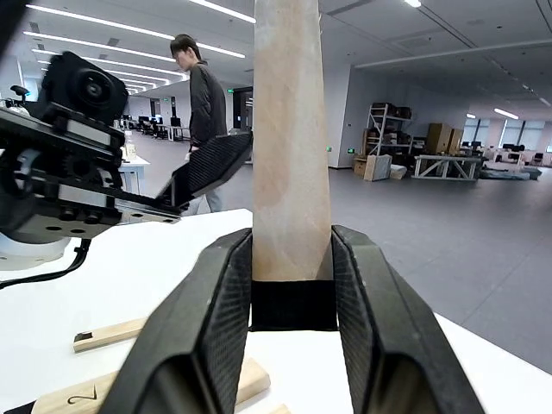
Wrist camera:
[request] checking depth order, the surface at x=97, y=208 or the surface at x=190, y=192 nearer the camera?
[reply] surface at x=97, y=208
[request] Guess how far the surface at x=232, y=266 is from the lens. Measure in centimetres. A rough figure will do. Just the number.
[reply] 7
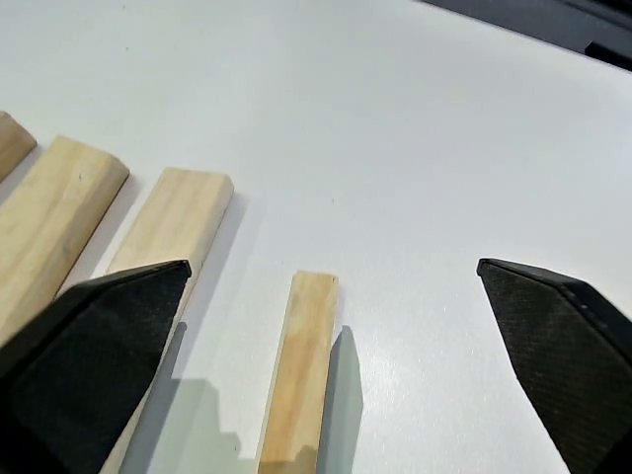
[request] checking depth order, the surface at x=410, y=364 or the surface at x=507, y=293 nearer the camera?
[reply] surface at x=507, y=293
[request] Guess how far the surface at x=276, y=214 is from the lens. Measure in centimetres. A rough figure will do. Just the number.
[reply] 20
